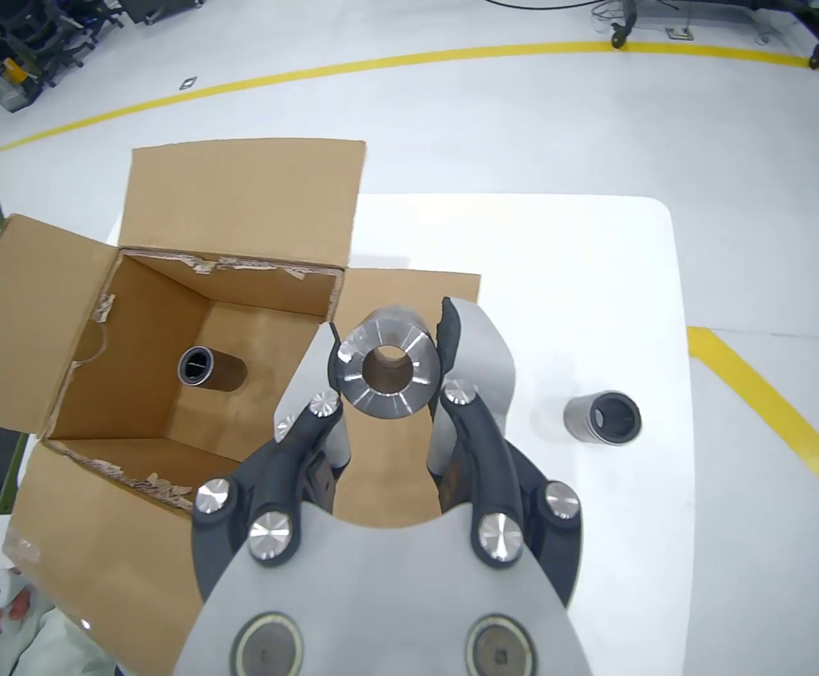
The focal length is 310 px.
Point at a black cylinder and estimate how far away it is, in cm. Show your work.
Location: (203, 367)
Endpoints: (209, 389), (215, 350)
Size in pixels = sqrt((215 - 209)**2 + (389 - 350)**2) = 39 px
Real size ~ 4.9 cm
Distance = focal length * real size / size in pixels = 310 * 4.9 / 39 = 38.9 cm
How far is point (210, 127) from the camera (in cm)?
166.9
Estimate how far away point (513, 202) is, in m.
0.45
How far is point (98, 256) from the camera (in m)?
0.34
